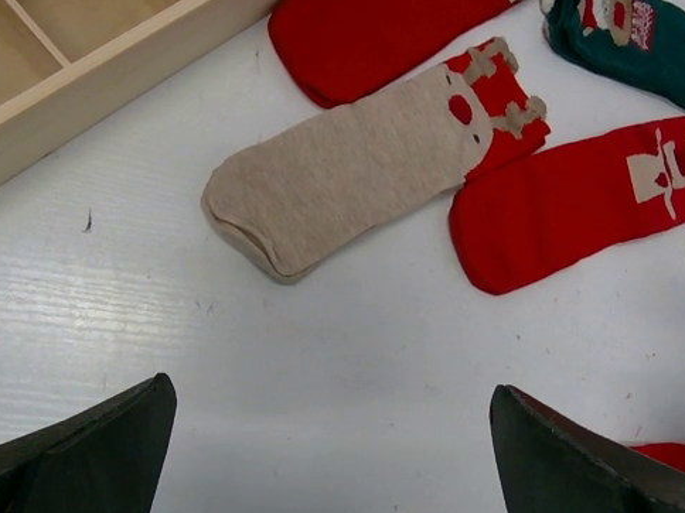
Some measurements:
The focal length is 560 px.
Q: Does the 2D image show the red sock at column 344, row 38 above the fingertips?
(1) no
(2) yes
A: 2
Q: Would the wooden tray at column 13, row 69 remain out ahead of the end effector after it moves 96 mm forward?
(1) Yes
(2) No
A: 1
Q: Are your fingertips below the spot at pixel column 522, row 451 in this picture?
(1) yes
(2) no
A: 2
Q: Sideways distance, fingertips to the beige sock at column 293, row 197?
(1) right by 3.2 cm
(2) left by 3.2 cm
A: 2
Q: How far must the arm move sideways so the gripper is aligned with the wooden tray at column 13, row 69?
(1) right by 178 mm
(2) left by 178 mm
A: 2
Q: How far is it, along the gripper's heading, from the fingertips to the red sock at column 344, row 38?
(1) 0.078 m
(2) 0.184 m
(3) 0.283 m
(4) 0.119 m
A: 3
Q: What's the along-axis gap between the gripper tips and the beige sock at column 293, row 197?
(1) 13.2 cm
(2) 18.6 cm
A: 2
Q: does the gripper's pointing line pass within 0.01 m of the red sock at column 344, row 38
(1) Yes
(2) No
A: 2
